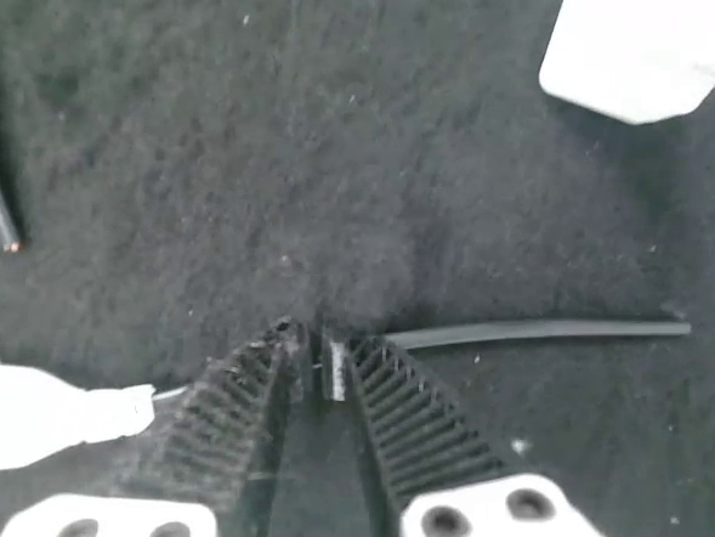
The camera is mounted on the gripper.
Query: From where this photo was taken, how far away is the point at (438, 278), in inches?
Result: 5.1in.
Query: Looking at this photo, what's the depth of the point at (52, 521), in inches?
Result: 2.8in.
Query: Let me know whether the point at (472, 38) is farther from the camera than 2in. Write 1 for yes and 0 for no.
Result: 1
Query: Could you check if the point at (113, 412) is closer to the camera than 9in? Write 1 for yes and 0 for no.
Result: 1
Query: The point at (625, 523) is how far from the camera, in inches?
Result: 5.5in.
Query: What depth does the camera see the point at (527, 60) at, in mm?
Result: 125mm.
